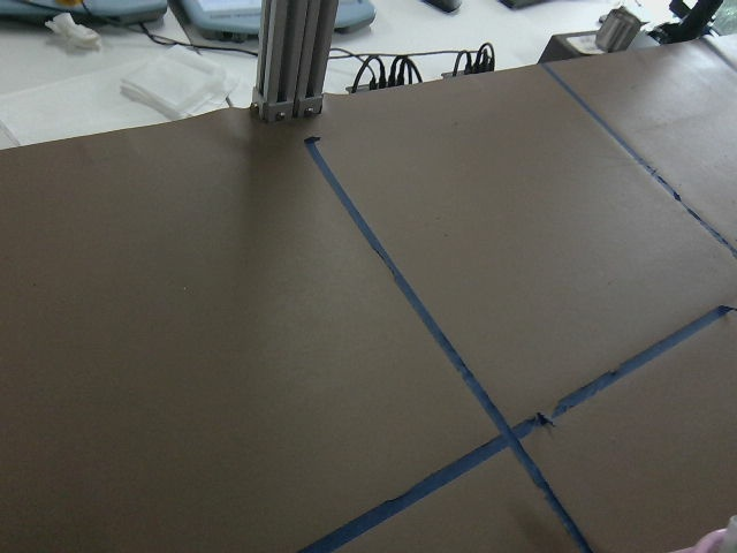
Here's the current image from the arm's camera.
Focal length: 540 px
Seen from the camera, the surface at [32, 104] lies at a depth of 22.7 in.
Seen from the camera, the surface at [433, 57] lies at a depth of 31.7 in.
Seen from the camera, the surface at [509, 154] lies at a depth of 22.1 in.
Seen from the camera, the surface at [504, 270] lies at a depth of 18.6 in.
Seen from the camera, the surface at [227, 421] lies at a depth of 13.7 in.
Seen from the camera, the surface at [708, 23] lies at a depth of 33.9 in.
